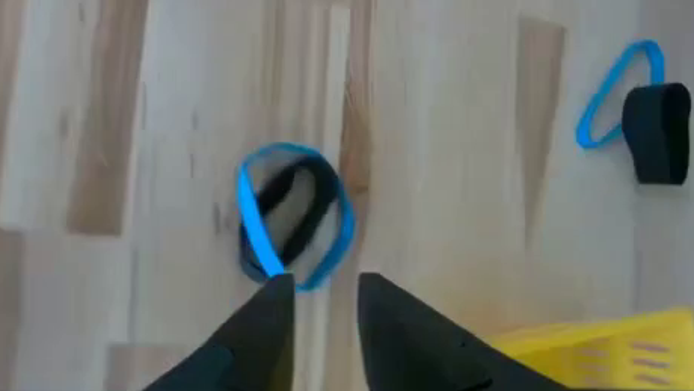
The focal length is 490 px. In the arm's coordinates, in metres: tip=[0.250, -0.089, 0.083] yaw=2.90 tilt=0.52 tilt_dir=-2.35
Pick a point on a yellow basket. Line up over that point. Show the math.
Yellow basket: at (634, 354)
Spot straight below the gripper: (247, 280)
Offset right in the image ~ 0.173 m
Offset up in the image ~ -0.035 m
Image right, in the arm's axes = (cos(yaw), sin(yaw)) = (cos(2.90), sin(2.90)) = (-0.971, 0.239)
Image up, in the arm's axes = (-sin(yaw), cos(yaw)) = (-0.239, -0.971)
Move = offset right * image right + offset up * image up = 0.173 * (-0.971, 0.239) + (-0.035) * (-0.239, -0.971) = (-0.160, 0.075) m
New position = tip + move = (0.250, -0.089) + (-0.160, 0.075) = (0.090, -0.014) m
Distance to move = sqrt((-0.160)**2 + 0.075**2) = 0.177 m
Lined up already (within 0.02 m)? 0.177 >= 0.02, so no
